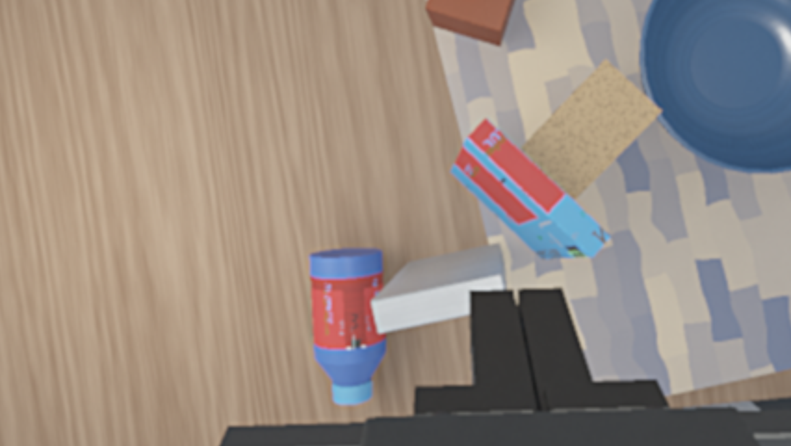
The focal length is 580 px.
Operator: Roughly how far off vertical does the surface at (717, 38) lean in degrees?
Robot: 90
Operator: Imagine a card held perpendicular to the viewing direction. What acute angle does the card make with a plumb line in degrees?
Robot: 79
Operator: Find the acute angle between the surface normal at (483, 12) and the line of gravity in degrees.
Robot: 0
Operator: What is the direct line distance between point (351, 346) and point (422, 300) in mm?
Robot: 123
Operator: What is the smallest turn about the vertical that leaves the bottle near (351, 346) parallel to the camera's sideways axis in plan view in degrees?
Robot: 87
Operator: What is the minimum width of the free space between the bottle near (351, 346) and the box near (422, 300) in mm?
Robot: 17
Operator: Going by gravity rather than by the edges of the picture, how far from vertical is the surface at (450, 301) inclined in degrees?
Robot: 90
